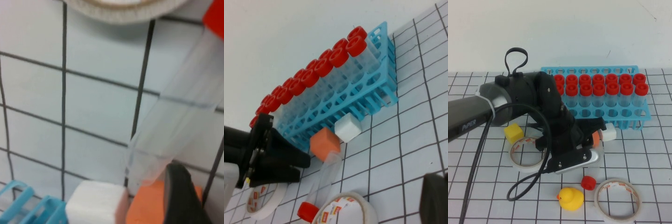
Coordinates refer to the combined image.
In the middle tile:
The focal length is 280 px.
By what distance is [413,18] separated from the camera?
0.555 meters

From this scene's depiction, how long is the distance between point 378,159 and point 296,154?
0.108 m

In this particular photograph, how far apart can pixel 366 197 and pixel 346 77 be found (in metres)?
0.189

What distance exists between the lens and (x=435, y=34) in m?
0.469

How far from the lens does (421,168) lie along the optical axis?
0.312 metres

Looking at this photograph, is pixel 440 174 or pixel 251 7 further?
pixel 251 7

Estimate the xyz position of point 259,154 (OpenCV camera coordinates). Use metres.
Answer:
(-0.096, 0.054, 0.351)

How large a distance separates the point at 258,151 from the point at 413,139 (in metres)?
0.192

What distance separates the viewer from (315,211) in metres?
0.357

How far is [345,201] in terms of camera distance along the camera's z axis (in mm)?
336

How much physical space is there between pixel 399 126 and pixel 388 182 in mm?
84

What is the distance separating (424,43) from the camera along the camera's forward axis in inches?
18.64

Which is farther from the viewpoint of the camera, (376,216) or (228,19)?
(228,19)

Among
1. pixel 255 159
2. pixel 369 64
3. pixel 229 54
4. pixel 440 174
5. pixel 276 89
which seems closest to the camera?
pixel 440 174

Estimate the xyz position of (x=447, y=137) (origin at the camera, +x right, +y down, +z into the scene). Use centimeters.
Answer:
(12.3, 2.8, 31.6)

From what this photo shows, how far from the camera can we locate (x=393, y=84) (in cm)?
43.2

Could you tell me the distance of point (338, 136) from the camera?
42.9 centimetres
